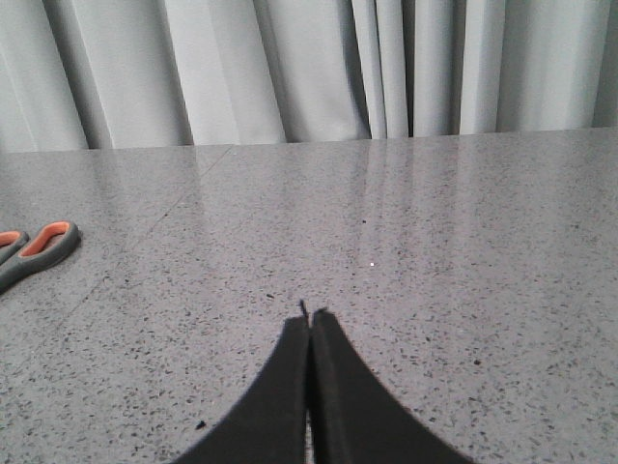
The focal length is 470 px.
Which is farther away in this picture, the spot at (93, 332) or the spot at (551, 133)?

The spot at (551, 133).

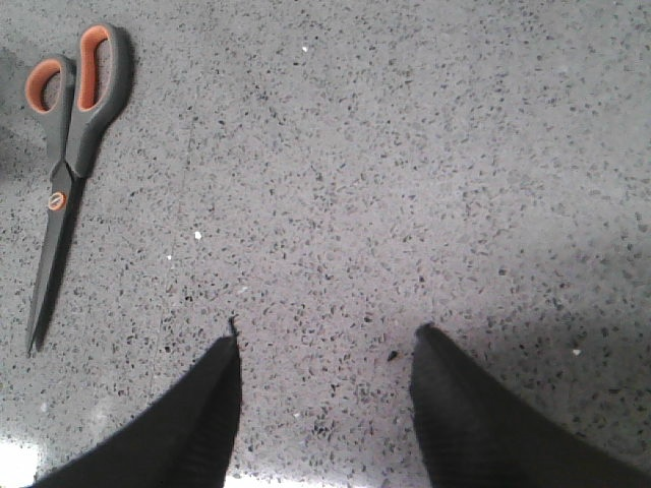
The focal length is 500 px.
Which is farther away in this picture, the spot at (143, 272) or the spot at (524, 209)?

The spot at (143, 272).

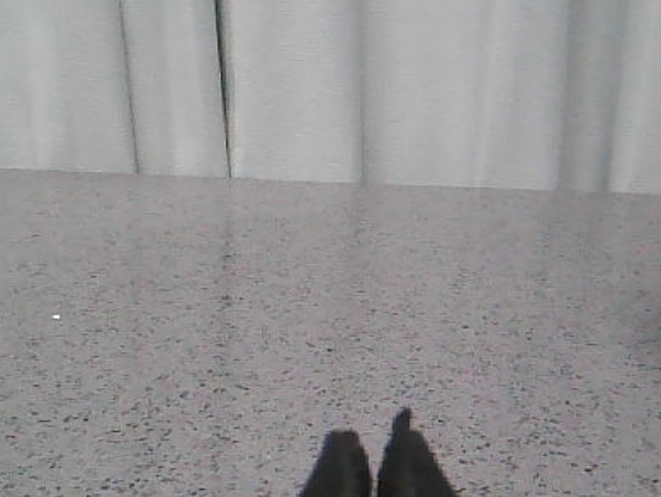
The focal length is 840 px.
Which is farther away in this picture, the spot at (318, 487) or the spot at (597, 283)?

The spot at (597, 283).

